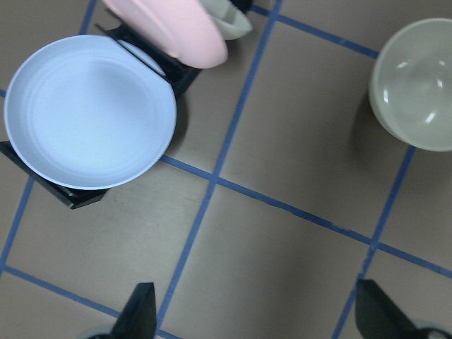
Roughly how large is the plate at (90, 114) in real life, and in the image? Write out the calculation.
Physical size ≈ 20.5 cm
Edges: (22, 65), (151, 166)
Size in the image = √((151 - 22)² + (166 - 65)²) = 164 px
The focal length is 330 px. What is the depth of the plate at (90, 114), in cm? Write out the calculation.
Distance from the camera = focal length · physical size / size in the image = 330 · 20.5 / 164 = 41.2 cm
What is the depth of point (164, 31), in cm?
31.3
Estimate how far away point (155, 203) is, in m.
0.47
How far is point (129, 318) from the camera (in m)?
0.12
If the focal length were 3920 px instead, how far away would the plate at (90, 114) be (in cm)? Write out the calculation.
Distance from the camera = focal length · physical size / size in the image = 3920 · 20.5 / 164 = 490.0 cm
